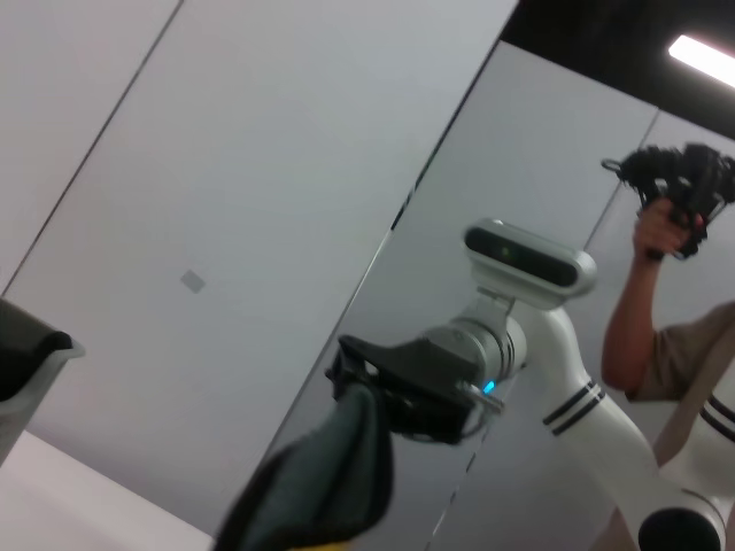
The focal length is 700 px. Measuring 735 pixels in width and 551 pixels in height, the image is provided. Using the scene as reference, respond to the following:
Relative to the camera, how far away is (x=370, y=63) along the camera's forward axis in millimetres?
1008

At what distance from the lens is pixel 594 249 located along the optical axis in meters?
1.665

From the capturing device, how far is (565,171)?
1.652 m

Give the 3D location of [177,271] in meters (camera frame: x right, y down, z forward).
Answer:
(-0.249, -0.010, 0.957)

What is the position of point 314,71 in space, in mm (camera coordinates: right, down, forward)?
(-64, -289, 980)

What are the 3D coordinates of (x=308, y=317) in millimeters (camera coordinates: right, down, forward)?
(-76, 58, 1035)

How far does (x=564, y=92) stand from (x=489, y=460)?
2.938 ft

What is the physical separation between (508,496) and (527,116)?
0.910 m

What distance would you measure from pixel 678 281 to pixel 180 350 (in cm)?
118.4

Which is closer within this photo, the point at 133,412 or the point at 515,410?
the point at 133,412

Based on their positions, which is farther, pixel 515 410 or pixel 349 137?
pixel 515 410

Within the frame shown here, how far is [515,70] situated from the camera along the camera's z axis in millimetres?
1670

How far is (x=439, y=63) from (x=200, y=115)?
364 millimetres

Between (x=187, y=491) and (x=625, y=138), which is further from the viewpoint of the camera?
(x=625, y=138)

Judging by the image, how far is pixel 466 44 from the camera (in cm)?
106.2

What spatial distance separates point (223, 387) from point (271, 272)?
0.588ft

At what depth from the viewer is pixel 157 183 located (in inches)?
36.21

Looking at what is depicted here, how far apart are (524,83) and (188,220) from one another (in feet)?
3.345

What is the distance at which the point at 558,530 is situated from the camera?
1702 mm

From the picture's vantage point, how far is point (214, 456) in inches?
40.00

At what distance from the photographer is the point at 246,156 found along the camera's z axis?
0.963m
